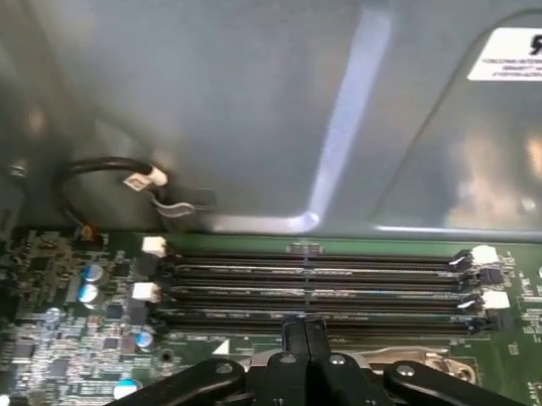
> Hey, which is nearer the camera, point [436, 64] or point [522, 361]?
Point [436, 64]
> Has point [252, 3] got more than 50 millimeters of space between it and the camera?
Yes
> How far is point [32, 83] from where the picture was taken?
110 millimeters
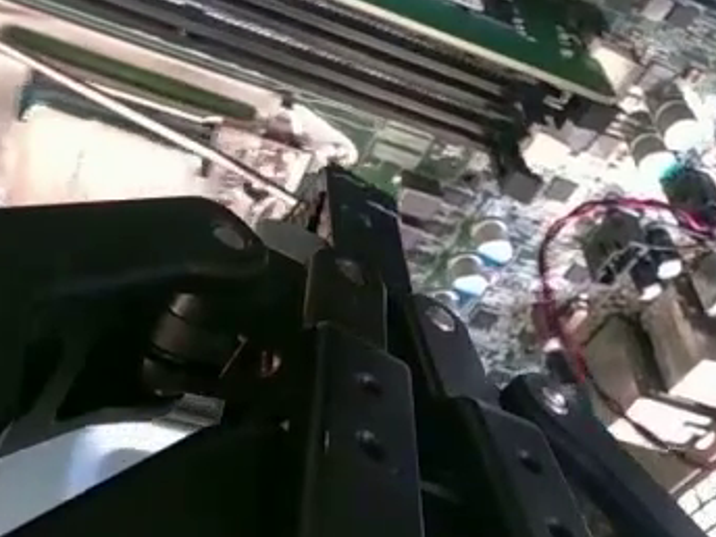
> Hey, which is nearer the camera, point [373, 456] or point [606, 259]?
Point [373, 456]
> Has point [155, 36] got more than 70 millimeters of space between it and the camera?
Yes
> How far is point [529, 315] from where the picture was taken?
225 millimeters
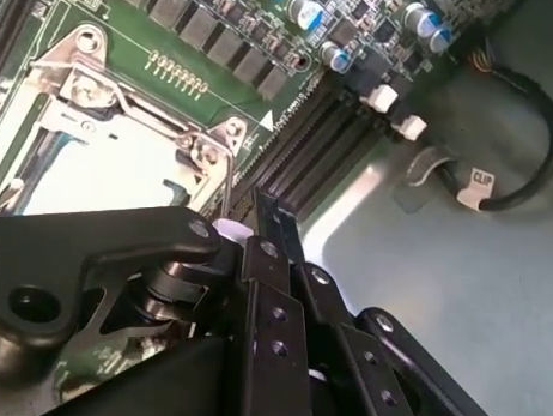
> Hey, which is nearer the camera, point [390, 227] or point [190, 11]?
Point [190, 11]
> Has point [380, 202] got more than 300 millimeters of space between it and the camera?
No
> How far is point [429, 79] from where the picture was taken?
189 millimeters
